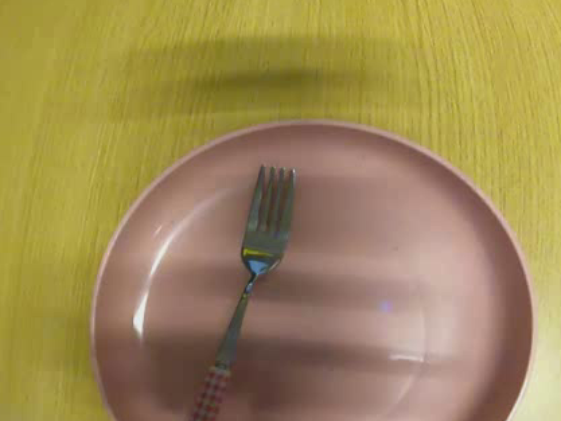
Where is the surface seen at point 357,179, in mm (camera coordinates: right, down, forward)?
(38, -19, 218)

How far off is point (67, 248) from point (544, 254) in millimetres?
277

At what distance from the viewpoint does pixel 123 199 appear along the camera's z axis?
256 millimetres

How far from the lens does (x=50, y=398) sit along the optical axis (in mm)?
233

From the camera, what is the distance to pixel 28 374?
24.1cm

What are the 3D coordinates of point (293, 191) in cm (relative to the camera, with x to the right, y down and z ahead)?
(0.7, -1.1, 22.4)

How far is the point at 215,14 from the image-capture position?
0.280 meters

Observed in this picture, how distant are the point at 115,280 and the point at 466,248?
17.5cm

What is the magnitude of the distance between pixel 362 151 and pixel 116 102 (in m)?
0.167

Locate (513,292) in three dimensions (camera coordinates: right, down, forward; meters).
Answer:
(0.109, 0.035, 0.180)

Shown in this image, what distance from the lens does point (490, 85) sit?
225mm

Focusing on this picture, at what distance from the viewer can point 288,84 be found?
25.2 cm

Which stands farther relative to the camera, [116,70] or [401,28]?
[116,70]

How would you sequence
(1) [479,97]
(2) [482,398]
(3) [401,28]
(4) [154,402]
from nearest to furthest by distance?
(2) [482,398], (4) [154,402], (1) [479,97], (3) [401,28]

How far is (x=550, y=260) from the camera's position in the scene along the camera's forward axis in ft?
0.639

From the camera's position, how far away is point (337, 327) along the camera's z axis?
207 mm

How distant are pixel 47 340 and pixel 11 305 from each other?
4.4 cm

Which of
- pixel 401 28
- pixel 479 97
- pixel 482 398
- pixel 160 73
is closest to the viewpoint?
pixel 482 398

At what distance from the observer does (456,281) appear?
0.645 ft

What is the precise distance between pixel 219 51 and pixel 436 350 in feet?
0.765

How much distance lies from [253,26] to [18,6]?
26.9cm

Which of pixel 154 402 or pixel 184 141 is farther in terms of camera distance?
pixel 184 141
